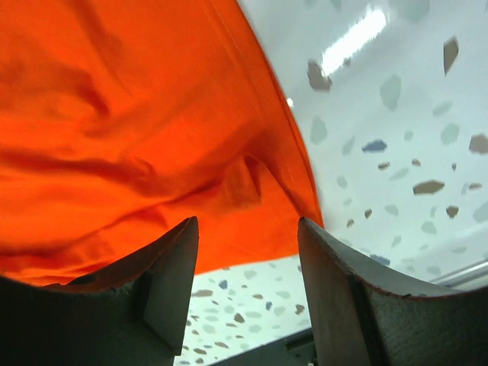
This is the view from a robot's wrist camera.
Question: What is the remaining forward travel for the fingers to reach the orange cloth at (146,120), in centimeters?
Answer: ~8.2 centimeters

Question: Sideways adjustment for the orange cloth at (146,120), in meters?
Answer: left 0.068 meters

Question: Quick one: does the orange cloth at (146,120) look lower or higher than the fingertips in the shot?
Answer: higher

